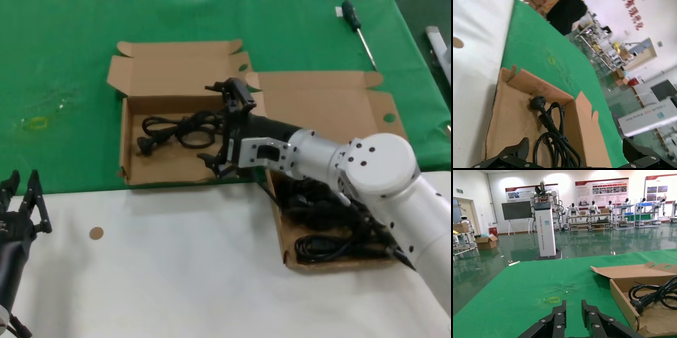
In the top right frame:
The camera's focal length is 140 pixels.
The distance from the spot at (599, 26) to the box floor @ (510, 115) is 4507 millimetres.
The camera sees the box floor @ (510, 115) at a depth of 262 millimetres.
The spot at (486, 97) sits 252 millimetres from the camera.
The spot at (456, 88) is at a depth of 221 millimetres.
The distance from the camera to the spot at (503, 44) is 363 millimetres.
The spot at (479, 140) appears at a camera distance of 208 millimetres.
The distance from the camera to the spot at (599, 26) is 4207 millimetres.
